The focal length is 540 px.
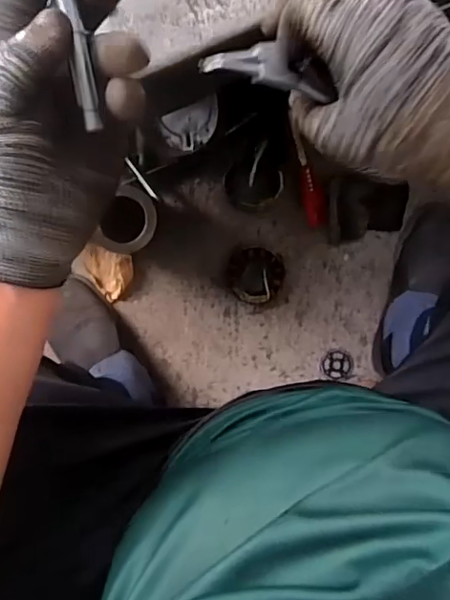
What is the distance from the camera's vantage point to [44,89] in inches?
9.57

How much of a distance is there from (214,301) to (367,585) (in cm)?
56.2

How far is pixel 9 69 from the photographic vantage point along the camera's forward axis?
231mm

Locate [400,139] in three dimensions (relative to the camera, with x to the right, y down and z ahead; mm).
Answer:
(96, -91, 297)

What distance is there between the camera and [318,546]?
1.052 feet

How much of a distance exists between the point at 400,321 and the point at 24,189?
2.009 ft

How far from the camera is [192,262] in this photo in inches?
32.24

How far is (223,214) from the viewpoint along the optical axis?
0.797 meters

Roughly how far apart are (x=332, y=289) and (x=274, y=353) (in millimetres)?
133

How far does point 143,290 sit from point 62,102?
57.6 cm

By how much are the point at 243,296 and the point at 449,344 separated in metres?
0.351

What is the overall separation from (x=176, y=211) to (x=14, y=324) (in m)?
0.549

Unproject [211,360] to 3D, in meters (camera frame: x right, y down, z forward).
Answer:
(-0.026, 0.088, 0.844)

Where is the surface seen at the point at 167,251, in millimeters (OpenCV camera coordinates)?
(-93, -80, 819)

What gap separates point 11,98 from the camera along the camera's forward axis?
0.769ft

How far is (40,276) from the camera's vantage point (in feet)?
0.916

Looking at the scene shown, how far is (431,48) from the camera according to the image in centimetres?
28.6

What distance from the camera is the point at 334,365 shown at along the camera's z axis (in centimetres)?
85.5
